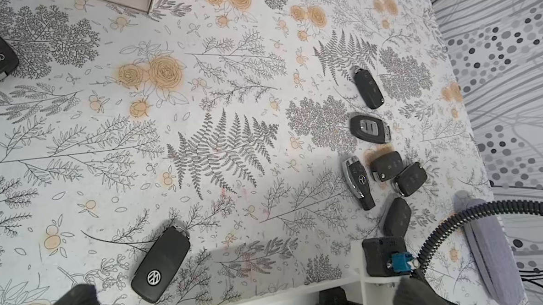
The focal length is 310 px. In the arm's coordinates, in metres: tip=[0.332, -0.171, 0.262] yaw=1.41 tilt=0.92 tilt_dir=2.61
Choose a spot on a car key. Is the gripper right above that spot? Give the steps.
Car key: at (158, 267)
Going straight down, the gripper lands at: (132, 262)
Gap right in the picture ~ 0.023 m
Gap up in the picture ~ -0.004 m
Picture right, in the arm's axes = (cos(yaw), sin(yaw)) = (cos(1.41), sin(1.41)) = (0.160, 0.987)
Picture up, in the arm's axes = (-sin(yaw), cos(yaw)) = (-0.987, 0.160)
Move = gap right * picture right + gap up * picture up = 0.023 * (0.160, 0.987) + (-0.004) * (-0.987, 0.160) = (0.008, 0.022) m
Goal = tip + move = (0.332, -0.171) + (0.008, 0.022) = (0.340, -0.149) m
Length of the move = sqrt(0.008**2 + 0.022**2) = 0.023 m
Lined up (within 0.02 m)? 0.023 >= 0.02, so no
